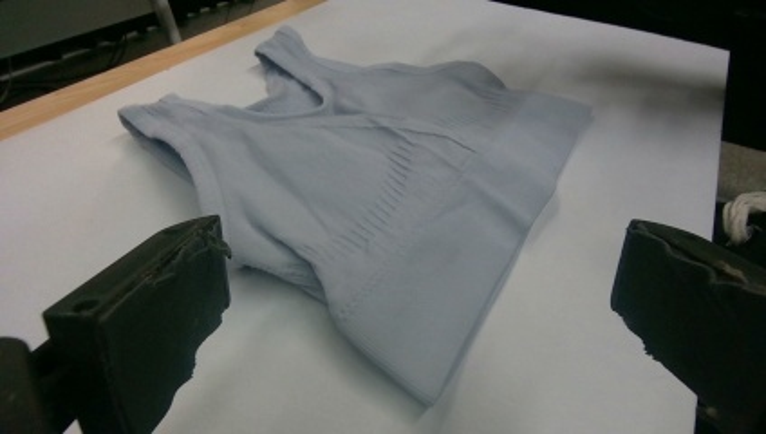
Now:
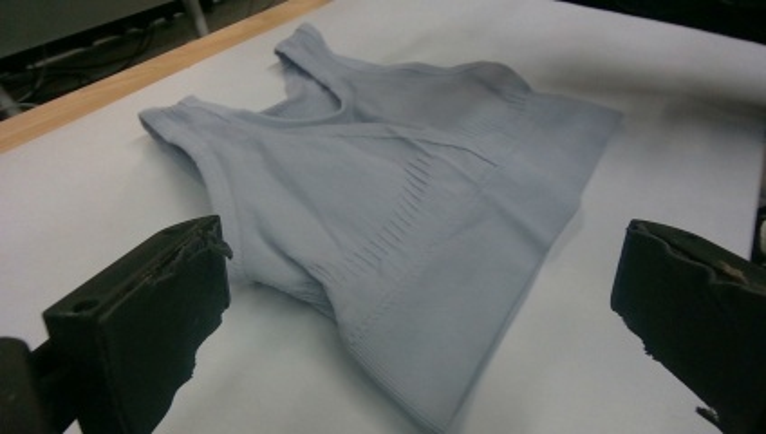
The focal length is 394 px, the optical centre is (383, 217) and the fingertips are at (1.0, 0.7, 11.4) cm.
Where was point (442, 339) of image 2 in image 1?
[430, 314]
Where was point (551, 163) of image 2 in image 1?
[528, 152]
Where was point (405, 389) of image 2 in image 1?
[396, 360]
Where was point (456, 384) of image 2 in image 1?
[445, 355]
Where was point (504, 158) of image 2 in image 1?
[484, 146]
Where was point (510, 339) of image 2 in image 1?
[495, 315]
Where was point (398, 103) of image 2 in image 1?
[378, 99]
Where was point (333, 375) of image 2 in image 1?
[324, 353]
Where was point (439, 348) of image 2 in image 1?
[428, 322]
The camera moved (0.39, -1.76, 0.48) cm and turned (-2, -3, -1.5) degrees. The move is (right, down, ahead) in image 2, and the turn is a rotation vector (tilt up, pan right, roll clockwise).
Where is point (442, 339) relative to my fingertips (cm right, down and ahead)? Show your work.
Same point in image 1: (430, 314)
Lens distortion: small
With the camera's turn undone = (430, 314) rotated by (2, 3, 1.5) degrees = (448, 302)
Disparity in y = 302 − 339 = -37 px
Pixels from centre = 302 − 217 = 85 px
Depth = (focal length × move down − pixels from centre × move ahead) / disparity = (394 × (-1.76) − 85 × 0.48) / (-37) = (-693.44 − 40.8) / (-37) = -734.24 / (-37) = 19.8 cm
Right of the camera = (x − centre x) × depth / focal length = (442 − 383) × 19.8 / 394 = 3.0 cm
Down from the camera = (y − centre y) × depth / focal length = (339 − 217) × 19.8 / 394 = 6.1 cm
From the fingertips = (right, down, depth) − fingertips = (3.0, 6.1, 19.8) − (1.0, 0.7, 11.4) = (2.0, 5.4, 8.4) cm
Between the fingers? no
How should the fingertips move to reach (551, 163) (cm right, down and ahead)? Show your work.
Same point in image 1: (528, 152)
Lens distortion: small
With the camera's turn undone = (528, 152) rotated by (2, 3, 1.5) degrees = (555, 140)
Disparity in y = 140 − 163 = -23 px
Pixels from centre = 140 − 217 = -77 px
Depth = (focal length × move down − pixels from centre × move ahead) / disparity = (394 × (-1.76) − (-77) × 0.48) / (-23) = (-693.44 − (-36.96)) / (-23) = -656.48 / (-23) = 28.5 cm
Right of the camera = (x − centre x) × depth / focal length = (551 − 383) × 28.5 / 394 = 12.2 cm
Down from the camera = (y − centre y) × depth / focal length = (163 − 217) × 28.5 / 394 = -3.9 cm
From the fingertips = (right, down, depth) − fingertips = (12.2, -3.9, 28.5) − (1.0, 0.7, 11.4) = (11.2, -4.6, 17.1) cm
Between the fingers? no
